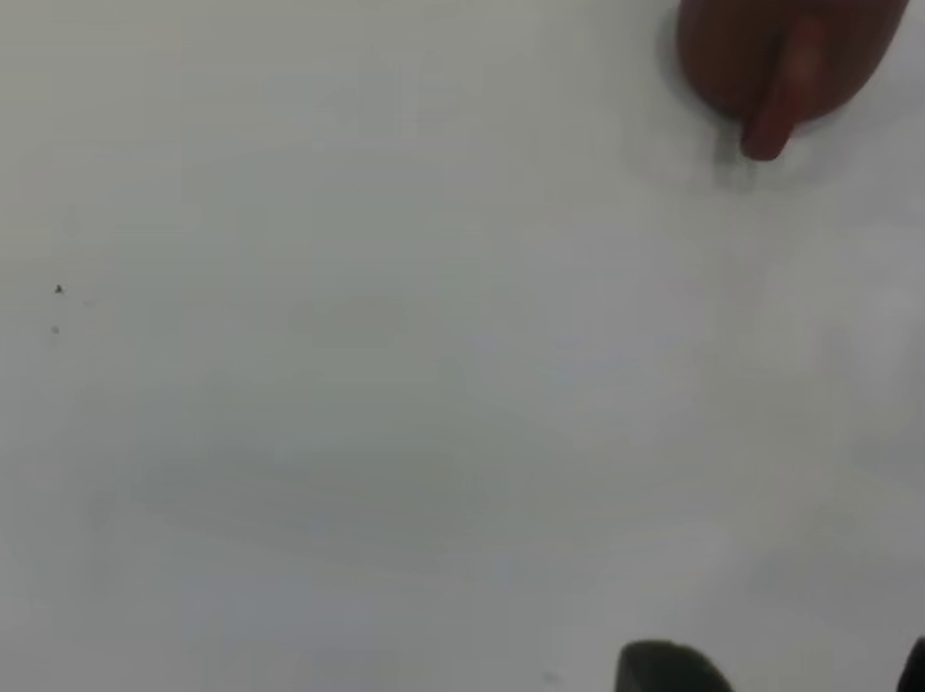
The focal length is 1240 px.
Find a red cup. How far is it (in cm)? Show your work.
Position in the image: (791, 23)
Edges: (677, 51), (885, 51)
Span in the image = 885 - 677 = 208 px
Physical span: about 9.0 cm
Depth = focal length * physical span / span in the image = 1240 * 9.0 / 208 = 53.7 cm
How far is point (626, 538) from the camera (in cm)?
48.9
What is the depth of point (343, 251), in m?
0.544
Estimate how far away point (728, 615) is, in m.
0.477
